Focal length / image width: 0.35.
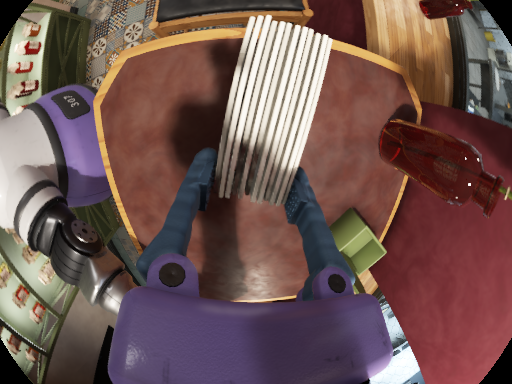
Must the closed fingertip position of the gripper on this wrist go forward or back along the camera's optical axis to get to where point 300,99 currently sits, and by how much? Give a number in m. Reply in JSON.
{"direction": "back", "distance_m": 0.045}

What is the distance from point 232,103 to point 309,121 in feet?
0.153

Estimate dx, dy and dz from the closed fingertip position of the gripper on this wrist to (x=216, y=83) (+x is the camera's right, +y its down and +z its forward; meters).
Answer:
(-0.046, -0.123, 0.055)

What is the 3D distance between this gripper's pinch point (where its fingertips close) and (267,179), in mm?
27

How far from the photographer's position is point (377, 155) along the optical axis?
253 mm

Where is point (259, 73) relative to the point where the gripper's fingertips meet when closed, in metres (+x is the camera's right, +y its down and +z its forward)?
(0.006, -0.053, -0.050)

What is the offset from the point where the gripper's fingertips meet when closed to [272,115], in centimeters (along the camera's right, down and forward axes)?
(1.3, -3.0, -4.1)

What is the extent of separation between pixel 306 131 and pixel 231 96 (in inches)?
1.93

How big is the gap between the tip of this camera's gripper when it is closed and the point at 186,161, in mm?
141

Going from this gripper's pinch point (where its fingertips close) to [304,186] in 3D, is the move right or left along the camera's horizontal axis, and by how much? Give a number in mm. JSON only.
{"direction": "right", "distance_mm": 38}

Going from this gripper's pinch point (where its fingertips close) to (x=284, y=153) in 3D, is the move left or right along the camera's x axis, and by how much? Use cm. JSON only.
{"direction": "right", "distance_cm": 2.1}

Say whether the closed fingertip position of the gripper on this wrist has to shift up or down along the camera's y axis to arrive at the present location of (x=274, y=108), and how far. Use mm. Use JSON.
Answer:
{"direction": "up", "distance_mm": 33}

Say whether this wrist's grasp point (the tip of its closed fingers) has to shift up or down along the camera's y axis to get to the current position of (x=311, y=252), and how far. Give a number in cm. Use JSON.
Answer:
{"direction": "down", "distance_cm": 4.6}

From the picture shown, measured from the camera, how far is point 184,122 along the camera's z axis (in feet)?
0.688

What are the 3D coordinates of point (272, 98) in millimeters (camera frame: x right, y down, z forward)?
(10, -54, 93)

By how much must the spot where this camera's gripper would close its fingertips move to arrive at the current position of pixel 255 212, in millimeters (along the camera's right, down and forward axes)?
(3, 47, 150)

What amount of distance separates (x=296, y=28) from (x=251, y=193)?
110 millimetres

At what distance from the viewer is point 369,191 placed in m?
0.287

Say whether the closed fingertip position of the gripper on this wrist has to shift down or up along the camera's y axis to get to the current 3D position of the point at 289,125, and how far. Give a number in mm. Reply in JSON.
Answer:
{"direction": "up", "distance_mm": 27}

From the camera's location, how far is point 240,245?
318 mm
